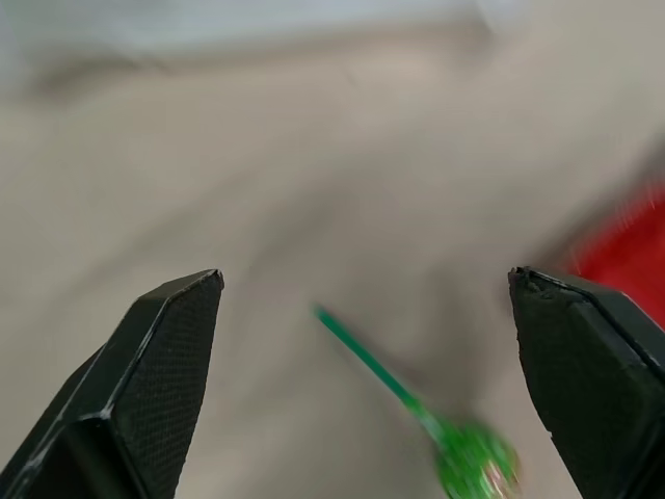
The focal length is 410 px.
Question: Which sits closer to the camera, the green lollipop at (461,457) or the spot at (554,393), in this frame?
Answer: The green lollipop at (461,457) and the spot at (554,393) differ in depth, and the closer of them is the spot at (554,393).

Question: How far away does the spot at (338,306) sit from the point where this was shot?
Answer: Relative to the camera, the spot at (338,306) sits at a depth of 4.9 inches.

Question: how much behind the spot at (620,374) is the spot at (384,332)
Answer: Measured from the camera, the spot at (384,332) sits behind the spot at (620,374) by 2.4 inches.

